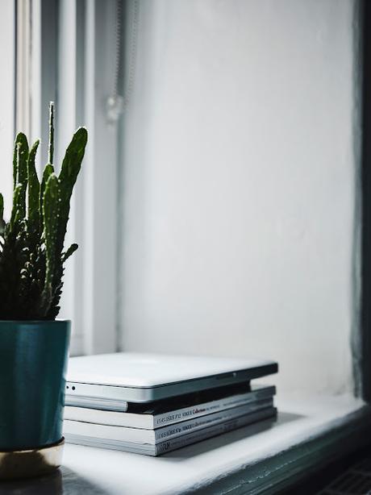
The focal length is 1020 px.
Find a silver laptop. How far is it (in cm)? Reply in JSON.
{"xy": [156, 375], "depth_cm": 140.6}
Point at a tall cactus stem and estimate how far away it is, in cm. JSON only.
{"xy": [51, 134], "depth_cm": 126.1}
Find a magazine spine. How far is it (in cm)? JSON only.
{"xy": [210, 407], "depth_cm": 145.4}
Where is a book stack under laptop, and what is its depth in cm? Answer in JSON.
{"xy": [167, 409], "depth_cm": 136.1}
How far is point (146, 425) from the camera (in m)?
1.331
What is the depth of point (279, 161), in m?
1.864
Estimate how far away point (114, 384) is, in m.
1.355
